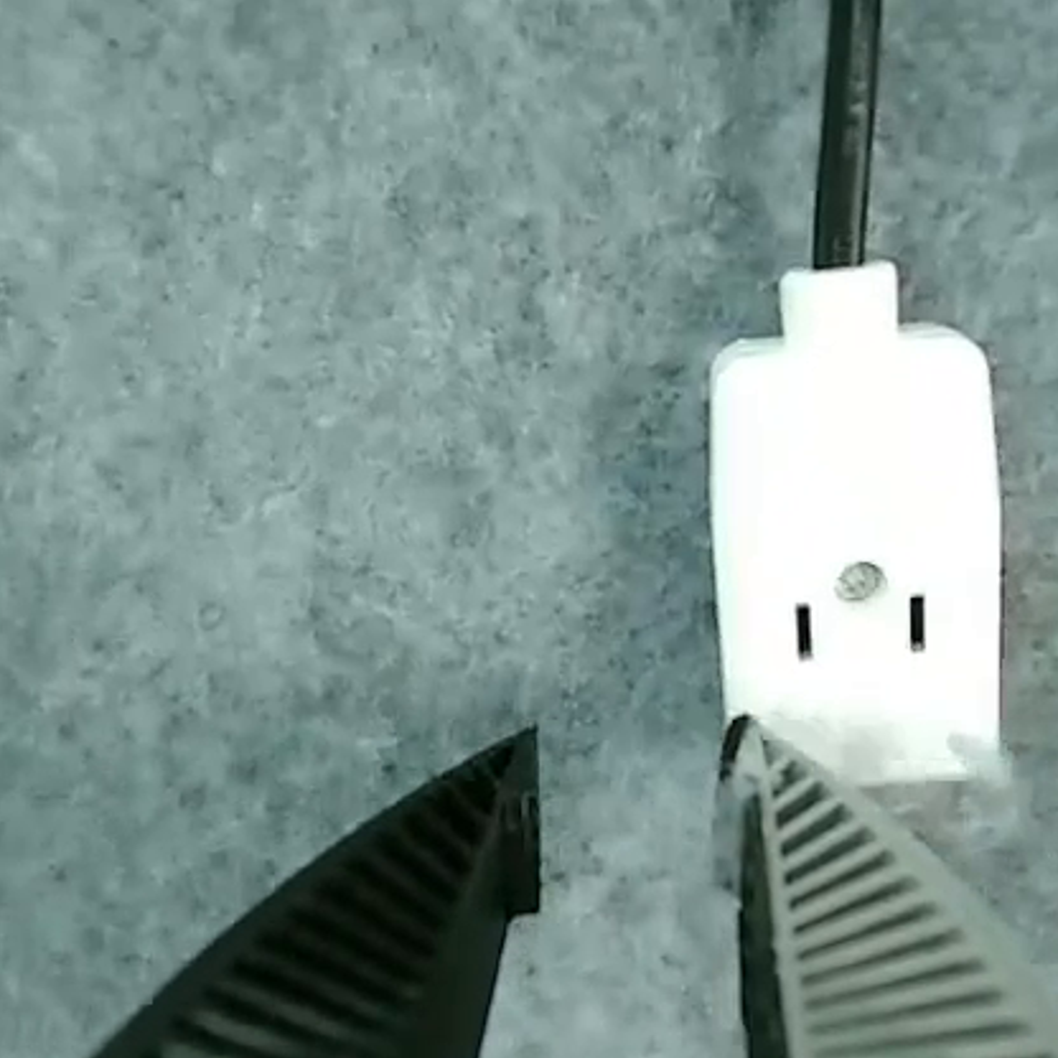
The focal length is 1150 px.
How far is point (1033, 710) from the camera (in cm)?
14.3
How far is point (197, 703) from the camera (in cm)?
15.3
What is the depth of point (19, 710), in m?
0.157
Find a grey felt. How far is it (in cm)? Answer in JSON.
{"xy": [253, 336], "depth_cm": 13.6}
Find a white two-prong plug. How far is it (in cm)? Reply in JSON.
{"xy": [858, 489], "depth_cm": 12.1}
